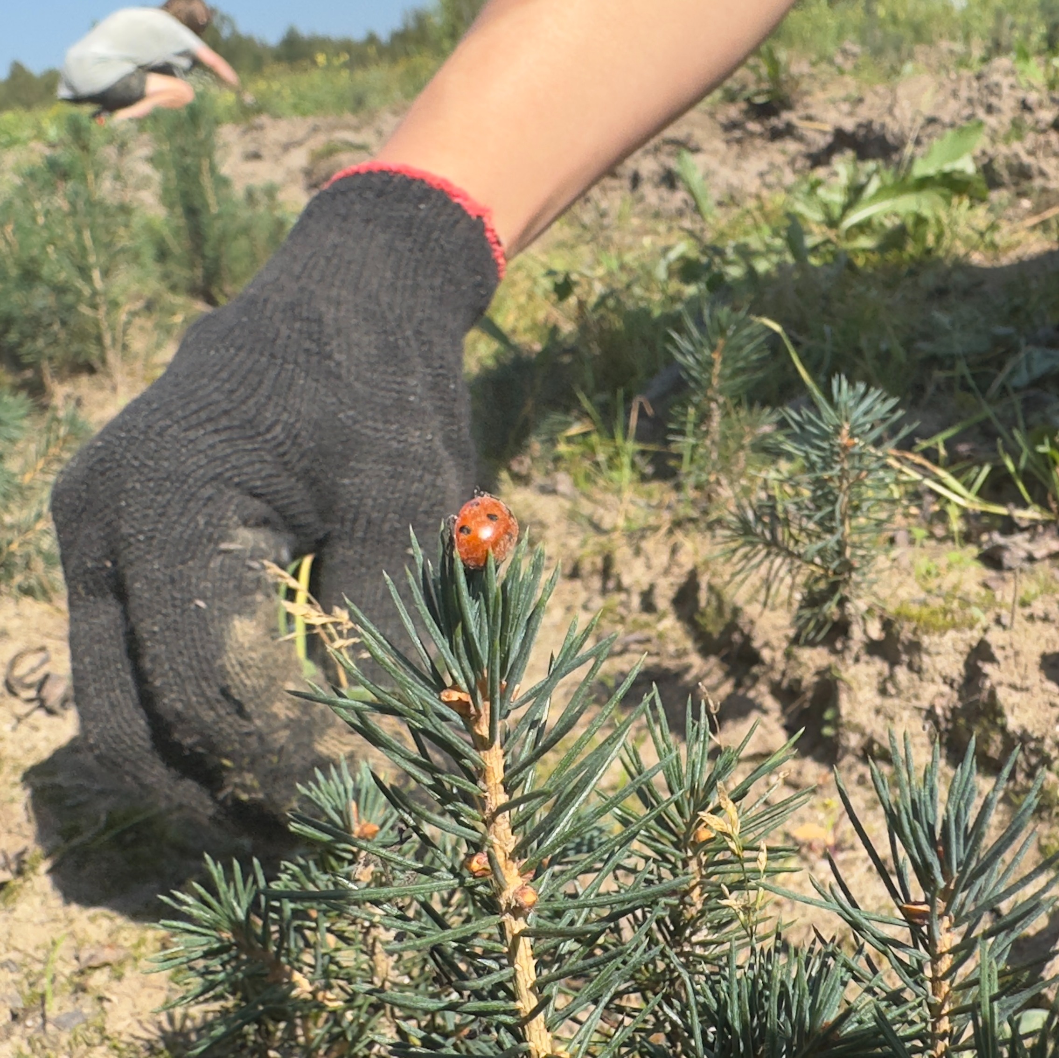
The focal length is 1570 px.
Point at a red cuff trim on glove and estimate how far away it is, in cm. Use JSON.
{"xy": [447, 190], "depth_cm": 46.9}
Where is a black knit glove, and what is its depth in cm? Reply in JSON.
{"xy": [270, 484], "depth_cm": 43.3}
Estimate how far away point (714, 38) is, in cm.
48.4
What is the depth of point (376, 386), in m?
0.45
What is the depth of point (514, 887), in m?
0.27
